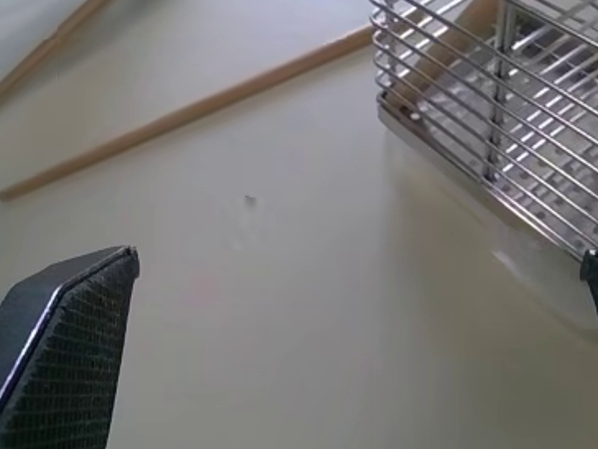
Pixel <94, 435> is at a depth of 8.0 centimetres.
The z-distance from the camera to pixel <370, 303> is 25.7 centimetres.
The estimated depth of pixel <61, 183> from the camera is 31.9 centimetres.
